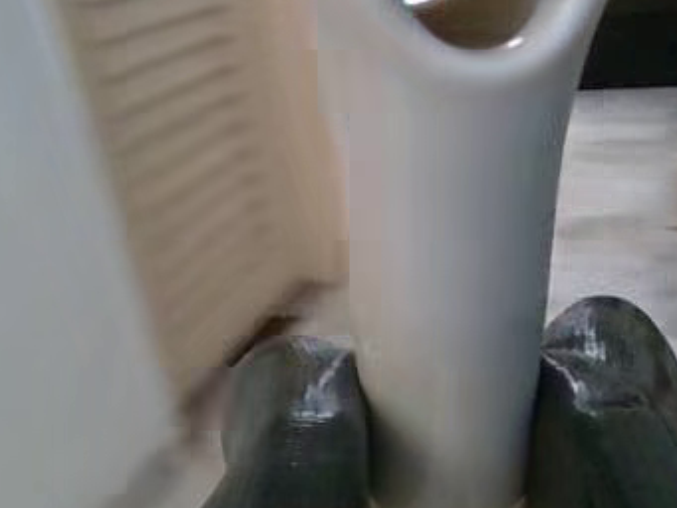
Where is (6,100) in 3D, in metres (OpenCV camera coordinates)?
(-0.382, -0.176, 0.980)

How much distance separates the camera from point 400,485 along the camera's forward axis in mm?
91

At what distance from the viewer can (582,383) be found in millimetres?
83

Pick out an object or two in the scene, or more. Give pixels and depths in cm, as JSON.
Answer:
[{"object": "broom handle", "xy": [441, 258], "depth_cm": 7.5}]

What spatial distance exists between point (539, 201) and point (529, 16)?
0.057 ft

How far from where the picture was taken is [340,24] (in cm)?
6.6

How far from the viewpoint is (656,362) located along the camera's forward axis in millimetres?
99

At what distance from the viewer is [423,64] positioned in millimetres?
65

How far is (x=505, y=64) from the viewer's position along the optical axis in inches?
2.58

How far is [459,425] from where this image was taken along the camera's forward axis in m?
0.08

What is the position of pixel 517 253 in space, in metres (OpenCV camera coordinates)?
(0.017, 0.000, 0.077)

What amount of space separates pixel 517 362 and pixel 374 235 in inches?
0.80

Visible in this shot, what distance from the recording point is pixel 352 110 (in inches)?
2.76

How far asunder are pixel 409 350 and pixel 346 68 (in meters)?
0.03
